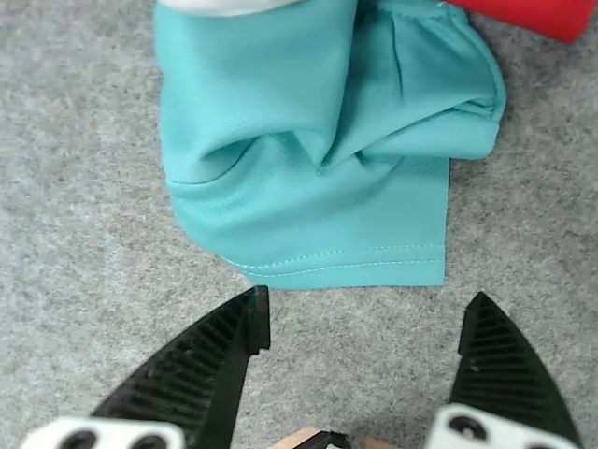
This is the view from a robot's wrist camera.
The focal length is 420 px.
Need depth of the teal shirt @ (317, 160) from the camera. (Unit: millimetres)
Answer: Maybe 133 mm.
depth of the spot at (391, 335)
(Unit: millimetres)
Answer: 191 mm from the camera.
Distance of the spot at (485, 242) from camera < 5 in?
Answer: no
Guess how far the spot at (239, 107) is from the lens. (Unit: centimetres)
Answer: The spot at (239, 107) sits about 11.4 cm away.
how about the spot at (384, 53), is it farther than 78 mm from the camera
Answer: yes
